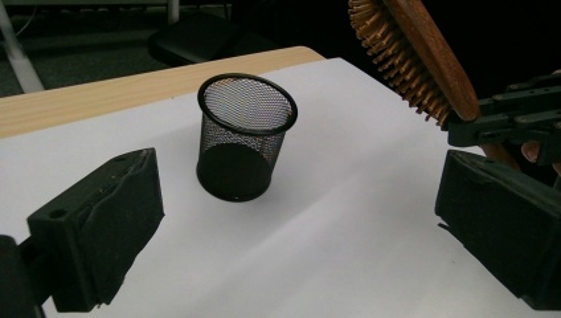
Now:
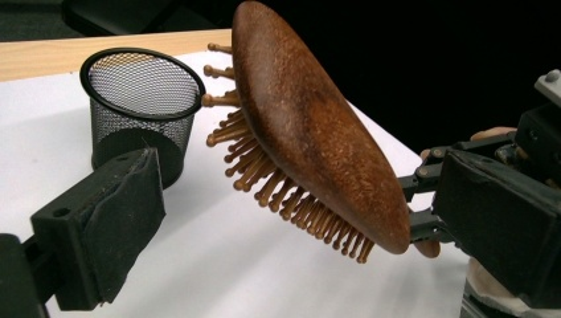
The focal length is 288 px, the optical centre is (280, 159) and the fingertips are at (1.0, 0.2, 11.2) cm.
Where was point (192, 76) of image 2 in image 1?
[283, 94]
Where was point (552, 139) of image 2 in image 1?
out of view
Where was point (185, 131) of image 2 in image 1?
[276, 147]
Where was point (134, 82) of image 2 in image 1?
[236, 102]
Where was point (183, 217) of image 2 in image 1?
[271, 225]
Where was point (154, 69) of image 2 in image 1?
[251, 90]
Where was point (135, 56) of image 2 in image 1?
[236, 80]
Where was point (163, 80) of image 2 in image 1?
[259, 99]
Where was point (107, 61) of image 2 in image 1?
[218, 84]
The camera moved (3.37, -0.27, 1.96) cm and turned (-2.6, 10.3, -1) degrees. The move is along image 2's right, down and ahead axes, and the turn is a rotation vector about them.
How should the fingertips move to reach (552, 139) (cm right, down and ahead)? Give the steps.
In image 1: out of view, so can't triangulate
Depth by eye ≈ 16.1 cm
Right of the camera ≈ 15.4 cm
Down from the camera ≈ -1.1 cm
Offset = (right, down, depth) - fingertips = (15.4, -1.1, 16.1) - (1.0, 0.2, 11.2) = (14.4, -1.3, 4.9) cm
Would closing now pinch that exact spot? no
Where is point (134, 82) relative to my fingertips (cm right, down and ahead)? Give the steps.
In image 1: (236, 102)
Lens distortion: small
Without the rotation = (236, 102) rotated by (2.6, -10.3, 1) degrees = (181, 84)
Disparity in x = 181 - 134 = 47 px
Pixels from centre = 181 - 280 = -99 px
Depth = (focal length × move right - pixels from centre × move ahead) / disparity = (288 × 3.37 - (-99) × 1.96) / 47 = (970.56 - (-194.04)) / 47 = 1164.6 / 47 = 24.8 cm
Right of the camera = (x - centre x) × depth / focal length = (134 - 280) × 24.8 / 288 = -12.6 cm
Down from the camera = (y - centre y) × depth / focal length = (82 - 159) × 24.8 / 288 = -6.6 cm
Offset = (right, down, depth) - fingertips = (-12.6, -6.6, 24.8) - (1.0, 0.2, 11.2) = (-13.6, -6.8, 13.6) cm
Would closing now pinch that exact spot? no
